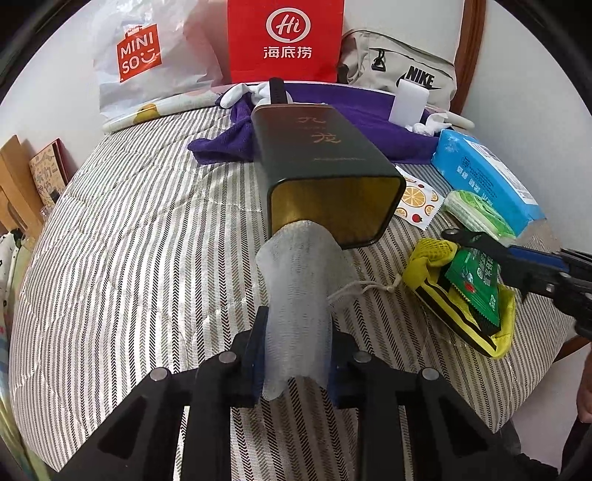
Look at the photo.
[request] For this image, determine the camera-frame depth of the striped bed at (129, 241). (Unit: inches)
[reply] 6.1 inches
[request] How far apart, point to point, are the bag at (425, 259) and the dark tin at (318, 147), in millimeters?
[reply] 94 millimeters
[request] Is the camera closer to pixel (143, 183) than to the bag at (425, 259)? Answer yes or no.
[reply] No
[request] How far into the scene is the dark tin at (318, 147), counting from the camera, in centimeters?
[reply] 11.8 centimeters
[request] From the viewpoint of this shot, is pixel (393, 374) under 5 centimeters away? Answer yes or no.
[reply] No
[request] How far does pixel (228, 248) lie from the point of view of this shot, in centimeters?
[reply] 15.3 centimeters
